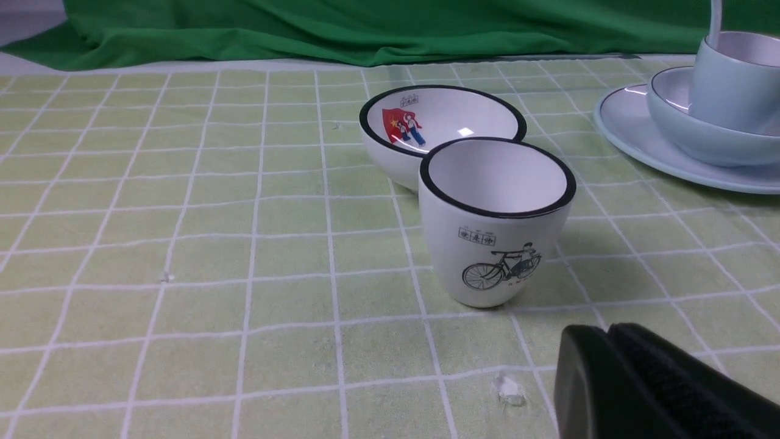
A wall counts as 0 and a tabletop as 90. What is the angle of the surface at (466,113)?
Approximately 24°.
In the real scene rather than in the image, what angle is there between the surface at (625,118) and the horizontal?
Approximately 17°.
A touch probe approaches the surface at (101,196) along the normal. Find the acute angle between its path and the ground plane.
Approximately 90°.
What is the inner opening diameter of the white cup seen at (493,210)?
Approximately 6.9 cm.
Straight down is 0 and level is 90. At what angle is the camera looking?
Approximately 53°.
